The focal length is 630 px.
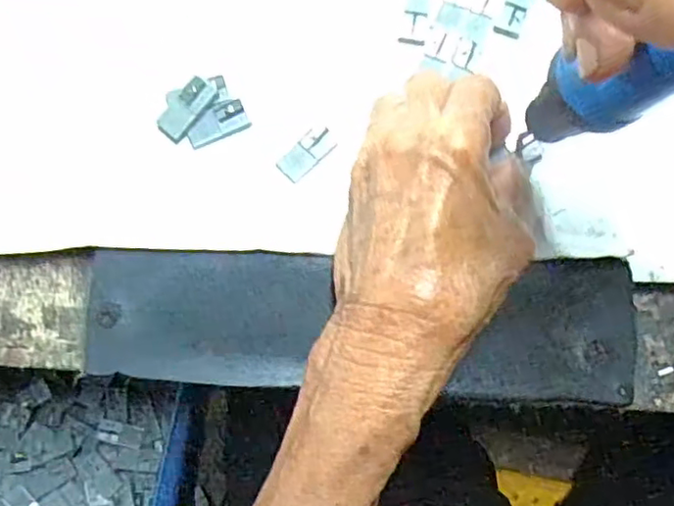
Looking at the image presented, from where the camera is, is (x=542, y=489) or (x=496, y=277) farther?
(x=542, y=489)

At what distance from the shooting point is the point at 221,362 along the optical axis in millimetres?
242

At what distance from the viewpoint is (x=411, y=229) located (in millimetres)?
202

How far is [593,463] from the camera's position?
1.438 feet

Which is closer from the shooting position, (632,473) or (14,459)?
(14,459)

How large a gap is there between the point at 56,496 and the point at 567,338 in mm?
321

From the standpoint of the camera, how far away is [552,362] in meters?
0.246

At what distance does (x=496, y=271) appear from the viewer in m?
0.210

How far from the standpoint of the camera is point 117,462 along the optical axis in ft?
1.293

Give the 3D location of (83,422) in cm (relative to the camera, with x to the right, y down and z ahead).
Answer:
(-15.9, 10.6, 39.6)

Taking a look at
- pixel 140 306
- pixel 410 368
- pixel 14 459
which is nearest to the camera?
pixel 410 368

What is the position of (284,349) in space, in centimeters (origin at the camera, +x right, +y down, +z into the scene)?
(-2.0, 3.7, 24.2)

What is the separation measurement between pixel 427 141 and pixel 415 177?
1.2cm

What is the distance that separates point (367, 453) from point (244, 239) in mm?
101

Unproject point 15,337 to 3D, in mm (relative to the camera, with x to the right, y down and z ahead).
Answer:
(-129, 34, 253)

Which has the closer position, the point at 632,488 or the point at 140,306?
the point at 140,306

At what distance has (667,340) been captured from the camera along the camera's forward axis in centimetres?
25.8

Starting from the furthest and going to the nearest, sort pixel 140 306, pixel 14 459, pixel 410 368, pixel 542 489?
pixel 542 489
pixel 14 459
pixel 140 306
pixel 410 368

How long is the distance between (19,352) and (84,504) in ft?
0.585

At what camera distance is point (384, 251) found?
0.206 metres

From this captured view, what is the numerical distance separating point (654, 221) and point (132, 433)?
321mm

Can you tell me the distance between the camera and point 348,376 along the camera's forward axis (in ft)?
0.680

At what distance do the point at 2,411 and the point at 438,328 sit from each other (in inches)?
12.73
